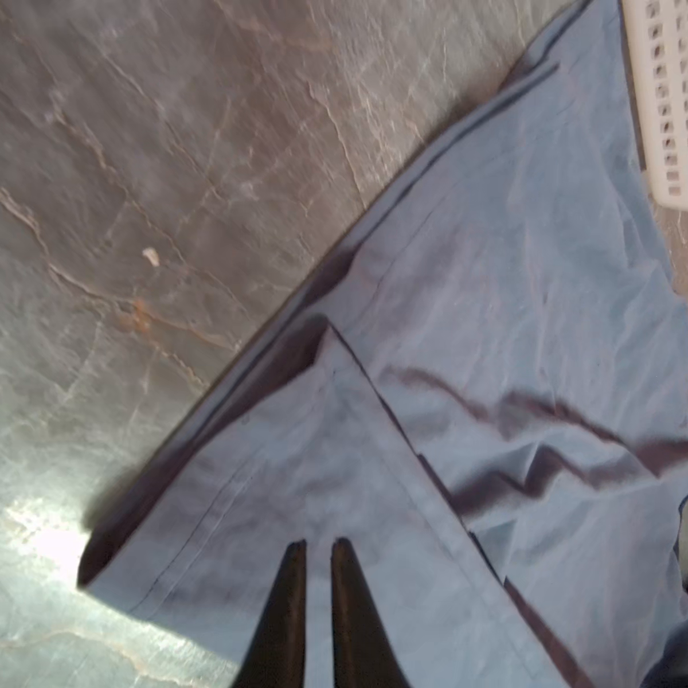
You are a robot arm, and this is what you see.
Input: How far away from the viewer does the grey-blue cloth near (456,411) sit?
A) 45.4 centimetres
B) 98.3 centimetres
C) 20.9 centimetres
Output: C)
Input: Horizontally speaking, is the grey-blue cloth right of the tool tip?
A) Yes
B) No
Output: A)
